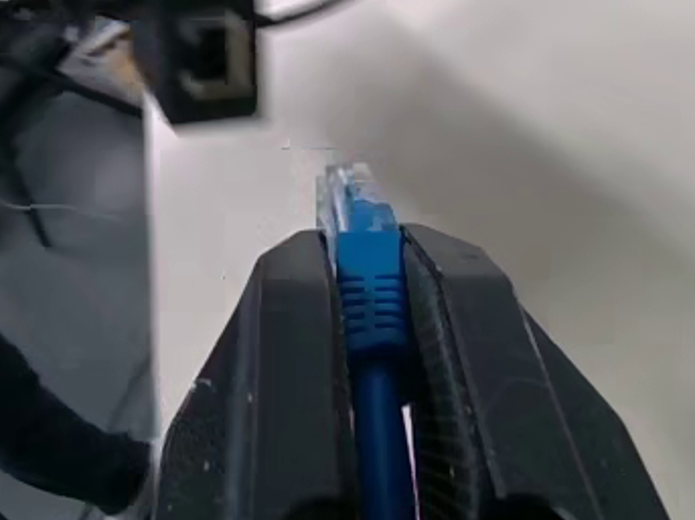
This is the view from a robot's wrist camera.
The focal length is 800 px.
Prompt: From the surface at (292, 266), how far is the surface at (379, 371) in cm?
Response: 1.4 cm

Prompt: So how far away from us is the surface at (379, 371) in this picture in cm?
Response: 8.3 cm

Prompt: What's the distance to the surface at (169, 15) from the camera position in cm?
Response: 15.0 cm

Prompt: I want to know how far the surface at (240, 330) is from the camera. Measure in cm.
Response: 7.4 cm

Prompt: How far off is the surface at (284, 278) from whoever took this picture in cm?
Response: 8.1 cm

